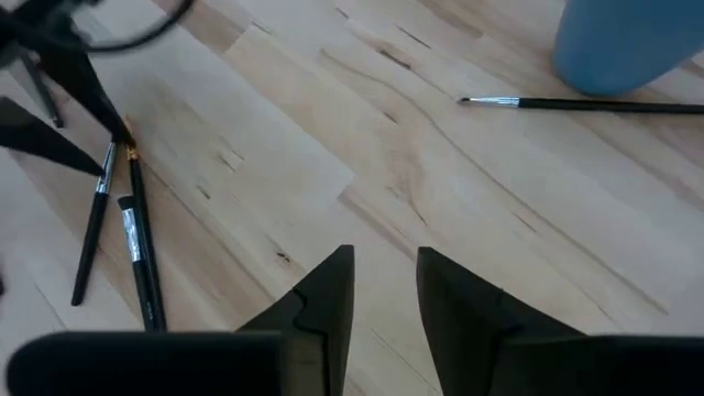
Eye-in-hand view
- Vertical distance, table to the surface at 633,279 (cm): 0
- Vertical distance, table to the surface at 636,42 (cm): 6
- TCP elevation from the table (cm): 12
